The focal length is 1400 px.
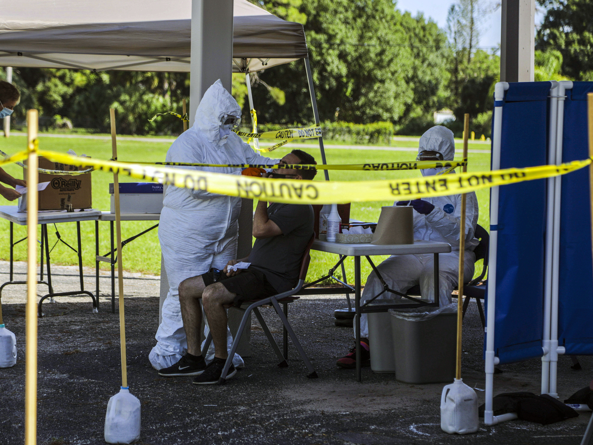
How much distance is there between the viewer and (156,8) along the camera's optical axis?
43.0ft

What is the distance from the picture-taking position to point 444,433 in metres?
6.82

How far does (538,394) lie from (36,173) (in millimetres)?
4659

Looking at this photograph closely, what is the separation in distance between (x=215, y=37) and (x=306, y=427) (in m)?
3.47

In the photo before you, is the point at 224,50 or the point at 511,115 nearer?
the point at 511,115

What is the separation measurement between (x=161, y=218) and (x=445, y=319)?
198 centimetres

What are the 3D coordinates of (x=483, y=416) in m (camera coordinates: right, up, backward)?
(0.97, -1.01, -7.27)

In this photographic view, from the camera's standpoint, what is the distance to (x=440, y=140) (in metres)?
10.1

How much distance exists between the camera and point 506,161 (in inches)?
273

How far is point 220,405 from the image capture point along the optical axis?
7.66 meters

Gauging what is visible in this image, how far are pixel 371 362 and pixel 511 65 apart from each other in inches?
128

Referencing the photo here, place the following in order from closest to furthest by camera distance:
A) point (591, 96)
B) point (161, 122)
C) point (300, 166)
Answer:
point (591, 96) → point (300, 166) → point (161, 122)

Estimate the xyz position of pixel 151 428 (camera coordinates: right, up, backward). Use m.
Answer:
(-0.72, -1.02, -6.92)

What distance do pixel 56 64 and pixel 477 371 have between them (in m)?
7.30

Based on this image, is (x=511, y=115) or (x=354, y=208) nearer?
(x=511, y=115)

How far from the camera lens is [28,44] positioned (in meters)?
11.2

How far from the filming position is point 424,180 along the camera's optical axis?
4.75m

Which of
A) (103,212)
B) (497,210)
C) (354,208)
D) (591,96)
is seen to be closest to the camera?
(591,96)

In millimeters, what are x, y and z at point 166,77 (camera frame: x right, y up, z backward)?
(-7417, 8277, -79733)

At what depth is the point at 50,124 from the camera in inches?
3020

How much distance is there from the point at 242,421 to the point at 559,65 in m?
73.8

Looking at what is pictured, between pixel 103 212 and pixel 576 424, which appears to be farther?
pixel 103 212

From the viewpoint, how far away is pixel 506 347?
23.0 feet
